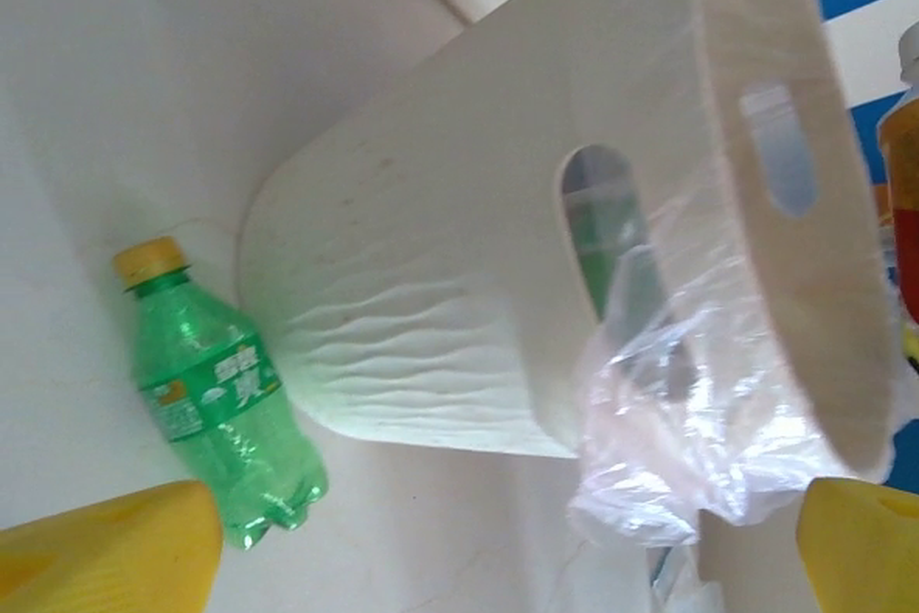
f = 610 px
In a top-to-bottom list of what's in the photo, would the yellow cap at pixel (152, 258) be placed ahead of the bottle at pixel (211, 390)?
Answer: yes
If a tool sits on the left side of the yellow cap at pixel (152, 258) in the camera's view and pushes it sideways, will the yellow cap at pixel (152, 258) move away from the gripper?
Answer: no
